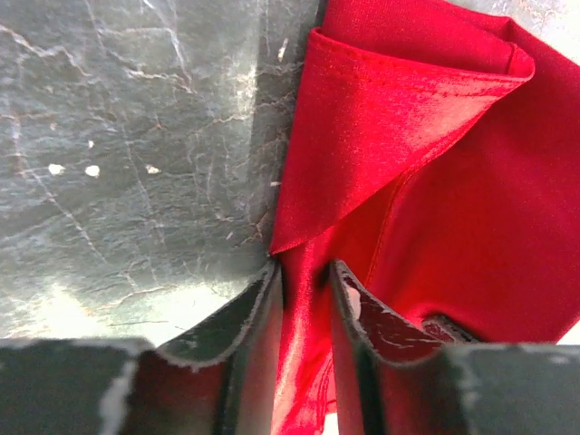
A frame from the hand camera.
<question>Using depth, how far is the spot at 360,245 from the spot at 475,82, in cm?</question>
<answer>Approximately 7.2 centimetres</answer>
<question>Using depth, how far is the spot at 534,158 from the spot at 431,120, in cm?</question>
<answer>Approximately 4.8 centimetres</answer>
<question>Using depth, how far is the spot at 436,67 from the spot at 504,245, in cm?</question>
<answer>Approximately 7.5 centimetres</answer>
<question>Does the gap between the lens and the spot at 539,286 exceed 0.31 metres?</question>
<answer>No</answer>
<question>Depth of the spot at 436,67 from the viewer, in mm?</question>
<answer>Approximately 107 millimetres</answer>
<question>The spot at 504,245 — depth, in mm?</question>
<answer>Approximately 143 millimetres</answer>
